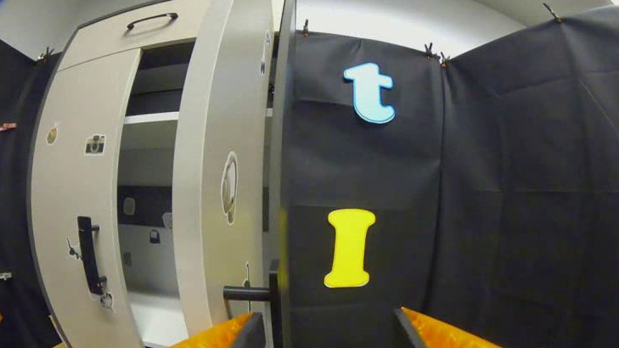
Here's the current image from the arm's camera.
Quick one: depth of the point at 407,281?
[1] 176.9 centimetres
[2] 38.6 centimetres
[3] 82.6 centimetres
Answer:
[3]
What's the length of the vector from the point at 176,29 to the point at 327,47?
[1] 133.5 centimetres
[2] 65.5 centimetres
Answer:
[2]
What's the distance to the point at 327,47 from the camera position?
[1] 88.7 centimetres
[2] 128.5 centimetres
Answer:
[1]
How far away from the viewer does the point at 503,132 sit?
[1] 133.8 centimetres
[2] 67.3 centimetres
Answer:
[2]
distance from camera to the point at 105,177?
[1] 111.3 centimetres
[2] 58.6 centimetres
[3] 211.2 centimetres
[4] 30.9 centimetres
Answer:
[4]
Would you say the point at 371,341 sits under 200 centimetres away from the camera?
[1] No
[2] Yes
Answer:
[2]
